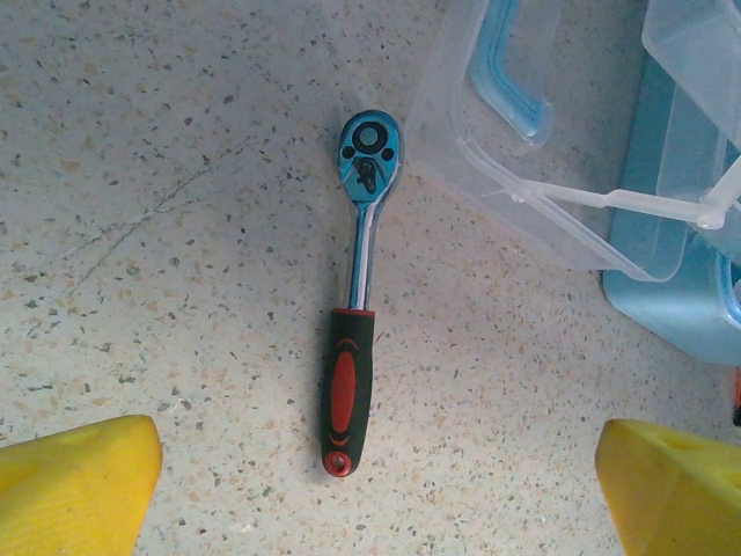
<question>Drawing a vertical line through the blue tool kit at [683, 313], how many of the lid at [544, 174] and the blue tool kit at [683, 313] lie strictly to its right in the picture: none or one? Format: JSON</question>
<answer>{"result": "none"}</answer>
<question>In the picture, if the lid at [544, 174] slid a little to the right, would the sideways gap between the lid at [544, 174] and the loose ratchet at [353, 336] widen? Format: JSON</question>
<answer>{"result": "yes"}</answer>
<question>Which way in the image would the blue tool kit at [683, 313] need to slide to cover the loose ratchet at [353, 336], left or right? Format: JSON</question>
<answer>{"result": "left"}</answer>
